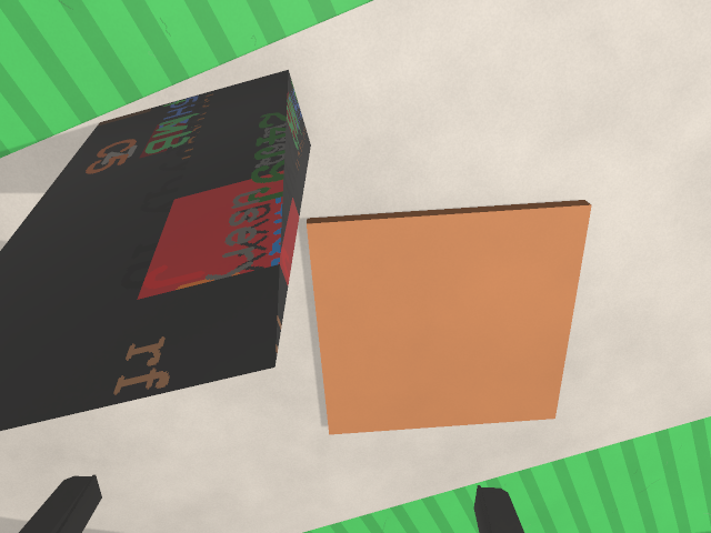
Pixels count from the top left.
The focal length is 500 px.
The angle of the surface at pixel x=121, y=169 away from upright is 12 deg.
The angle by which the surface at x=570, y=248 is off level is 0 deg.
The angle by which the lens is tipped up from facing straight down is 27 deg.
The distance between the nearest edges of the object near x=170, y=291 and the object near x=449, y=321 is 1.0 in.
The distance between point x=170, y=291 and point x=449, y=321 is 5.4 in.
